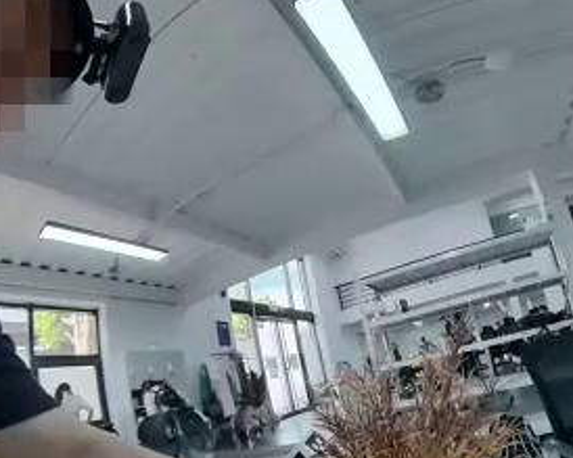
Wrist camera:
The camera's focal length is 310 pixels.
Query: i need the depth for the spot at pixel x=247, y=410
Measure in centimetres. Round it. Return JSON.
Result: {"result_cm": 461}
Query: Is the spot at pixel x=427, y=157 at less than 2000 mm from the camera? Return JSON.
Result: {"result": false}
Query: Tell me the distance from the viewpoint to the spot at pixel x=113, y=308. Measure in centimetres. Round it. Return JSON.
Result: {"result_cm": 436}
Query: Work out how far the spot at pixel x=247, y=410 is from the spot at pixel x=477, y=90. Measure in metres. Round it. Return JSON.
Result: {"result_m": 5.14}
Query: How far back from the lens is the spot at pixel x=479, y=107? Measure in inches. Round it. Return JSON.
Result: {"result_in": 95}
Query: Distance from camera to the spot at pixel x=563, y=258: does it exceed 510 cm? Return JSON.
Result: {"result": false}
